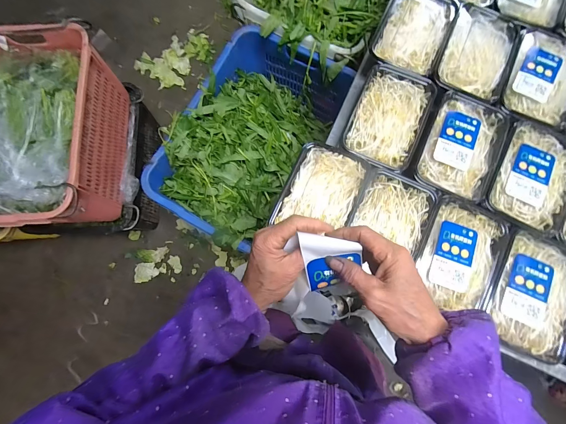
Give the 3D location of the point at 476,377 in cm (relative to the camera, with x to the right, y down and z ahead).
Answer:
(15.4, 13.2, 22.0)

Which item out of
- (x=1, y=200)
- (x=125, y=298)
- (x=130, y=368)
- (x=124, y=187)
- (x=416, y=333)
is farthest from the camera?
(x=125, y=298)

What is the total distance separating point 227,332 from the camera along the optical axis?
0.292m

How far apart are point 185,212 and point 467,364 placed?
26.95 inches

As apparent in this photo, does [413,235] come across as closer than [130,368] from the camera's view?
No

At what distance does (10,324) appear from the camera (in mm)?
1251

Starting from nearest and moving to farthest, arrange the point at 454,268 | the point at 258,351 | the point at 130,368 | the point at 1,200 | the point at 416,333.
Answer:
the point at 416,333, the point at 130,368, the point at 454,268, the point at 258,351, the point at 1,200

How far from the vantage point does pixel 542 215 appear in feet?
1.492

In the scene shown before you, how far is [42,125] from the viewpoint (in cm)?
78.4

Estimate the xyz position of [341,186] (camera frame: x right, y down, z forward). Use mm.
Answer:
(97, -43, 459)

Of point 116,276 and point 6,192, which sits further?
point 116,276

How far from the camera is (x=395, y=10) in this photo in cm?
52.9

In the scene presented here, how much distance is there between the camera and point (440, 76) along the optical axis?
19.73 inches

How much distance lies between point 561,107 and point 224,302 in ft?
2.180

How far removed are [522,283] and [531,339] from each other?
0.083 metres

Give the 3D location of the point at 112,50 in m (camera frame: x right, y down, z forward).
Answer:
(-0.921, -0.874, 1.485)

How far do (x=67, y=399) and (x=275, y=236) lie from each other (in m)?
0.231

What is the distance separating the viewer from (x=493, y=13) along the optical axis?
0.525m

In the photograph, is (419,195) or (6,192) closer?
(419,195)

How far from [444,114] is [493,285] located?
29.6cm

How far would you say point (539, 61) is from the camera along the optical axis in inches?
19.85

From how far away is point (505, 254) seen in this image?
0.441 m

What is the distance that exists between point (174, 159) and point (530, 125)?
0.817 m
